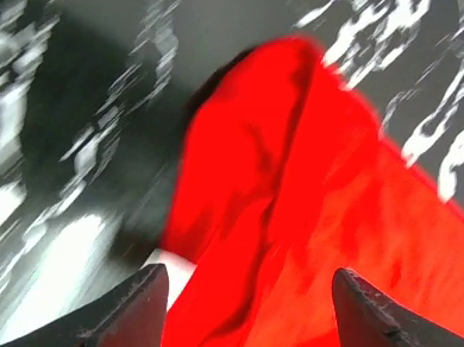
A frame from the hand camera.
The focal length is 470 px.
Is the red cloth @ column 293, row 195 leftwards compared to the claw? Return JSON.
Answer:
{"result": false}
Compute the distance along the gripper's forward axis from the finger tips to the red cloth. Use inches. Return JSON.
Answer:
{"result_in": 3.3}
